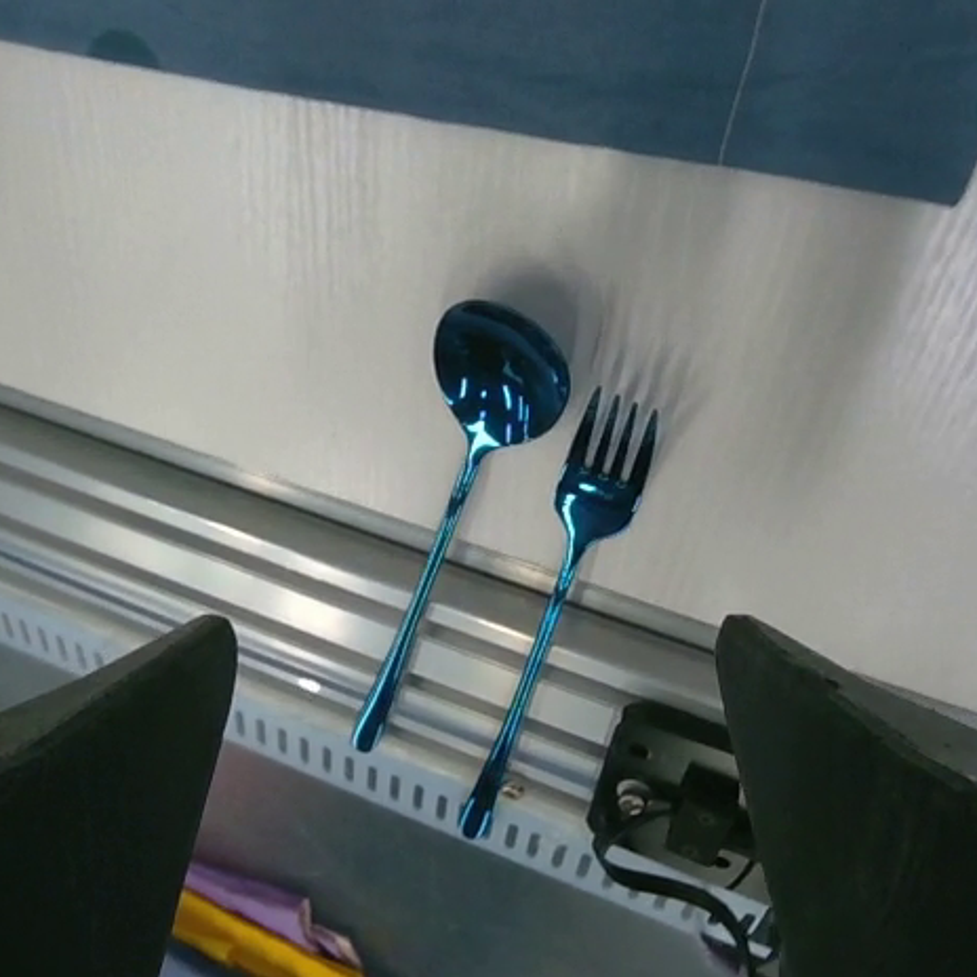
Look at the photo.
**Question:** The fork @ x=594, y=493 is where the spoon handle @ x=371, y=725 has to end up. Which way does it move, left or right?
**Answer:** Right

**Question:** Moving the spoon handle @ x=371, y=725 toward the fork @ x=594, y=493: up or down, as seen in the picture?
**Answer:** Up

